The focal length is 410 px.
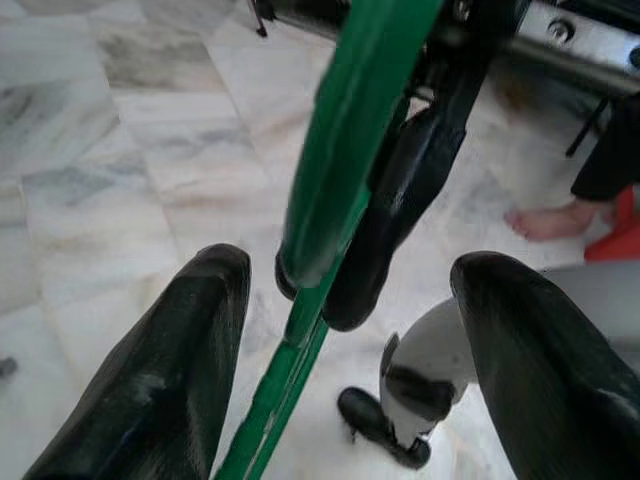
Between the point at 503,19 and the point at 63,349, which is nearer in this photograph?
the point at 503,19

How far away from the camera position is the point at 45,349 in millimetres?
767

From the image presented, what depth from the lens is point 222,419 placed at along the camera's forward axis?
0.08 metres

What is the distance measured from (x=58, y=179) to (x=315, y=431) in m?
0.81

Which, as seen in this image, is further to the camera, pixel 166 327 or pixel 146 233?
pixel 146 233

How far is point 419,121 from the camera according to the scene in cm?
10.5

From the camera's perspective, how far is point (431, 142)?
0.10 metres

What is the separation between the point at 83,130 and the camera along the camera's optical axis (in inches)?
40.52

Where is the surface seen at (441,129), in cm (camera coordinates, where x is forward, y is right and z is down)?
(10.5, 3.0, -2.8)

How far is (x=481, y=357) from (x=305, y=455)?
0.74 meters

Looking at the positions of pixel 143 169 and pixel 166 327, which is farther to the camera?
pixel 143 169

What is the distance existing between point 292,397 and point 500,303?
0.07m

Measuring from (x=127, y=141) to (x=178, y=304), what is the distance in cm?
111.1

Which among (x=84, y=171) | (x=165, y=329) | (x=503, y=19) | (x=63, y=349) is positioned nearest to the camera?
(x=165, y=329)

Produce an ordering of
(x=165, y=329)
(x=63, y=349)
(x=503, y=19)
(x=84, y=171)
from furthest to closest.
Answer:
(x=84, y=171) > (x=63, y=349) > (x=503, y=19) > (x=165, y=329)

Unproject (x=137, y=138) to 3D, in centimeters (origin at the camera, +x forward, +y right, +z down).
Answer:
(104.3, -48.1, -26.1)

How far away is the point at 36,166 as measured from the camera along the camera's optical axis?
95.6 centimetres

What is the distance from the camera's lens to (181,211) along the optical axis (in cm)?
95.6

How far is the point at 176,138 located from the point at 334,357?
0.69 m

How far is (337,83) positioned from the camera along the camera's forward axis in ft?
0.21

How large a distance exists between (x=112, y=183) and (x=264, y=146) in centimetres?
38.8

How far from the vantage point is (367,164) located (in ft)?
0.23

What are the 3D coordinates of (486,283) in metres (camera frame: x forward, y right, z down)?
(0.084, 0.033, 0.009)
